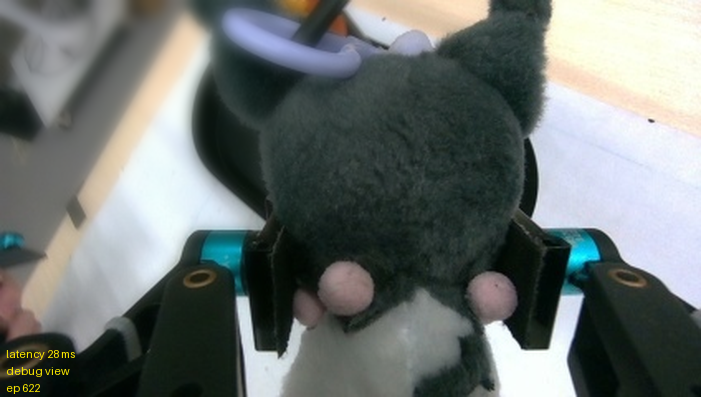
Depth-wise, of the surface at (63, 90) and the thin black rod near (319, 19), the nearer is the thin black rod near (319, 19).
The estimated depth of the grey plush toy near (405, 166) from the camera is 5 centimeters.
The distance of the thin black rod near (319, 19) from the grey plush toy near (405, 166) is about 3 centimeters.
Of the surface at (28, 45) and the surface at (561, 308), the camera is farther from the surface at (28, 45).
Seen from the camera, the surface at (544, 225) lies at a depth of 22 centimeters.
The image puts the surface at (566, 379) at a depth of 20 centimeters.
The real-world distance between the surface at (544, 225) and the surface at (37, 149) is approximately 224 centimeters.
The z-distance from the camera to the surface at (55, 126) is 170 centimeters.
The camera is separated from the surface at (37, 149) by 173 centimeters.
